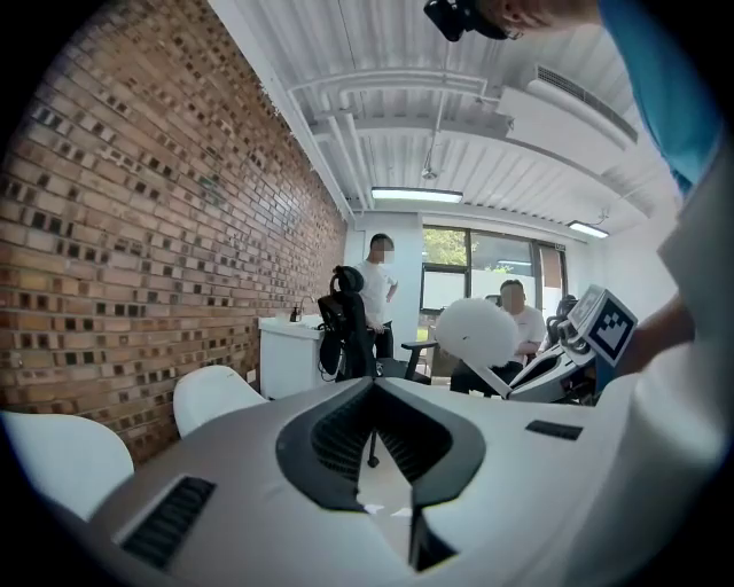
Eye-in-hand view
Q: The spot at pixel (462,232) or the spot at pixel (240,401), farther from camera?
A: spot at pixel (462,232)
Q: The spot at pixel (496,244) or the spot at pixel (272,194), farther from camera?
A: spot at pixel (496,244)
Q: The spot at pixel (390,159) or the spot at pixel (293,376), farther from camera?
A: spot at pixel (390,159)
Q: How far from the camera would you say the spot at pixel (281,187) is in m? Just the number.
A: 1.26
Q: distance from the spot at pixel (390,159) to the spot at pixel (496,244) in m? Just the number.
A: 2.69
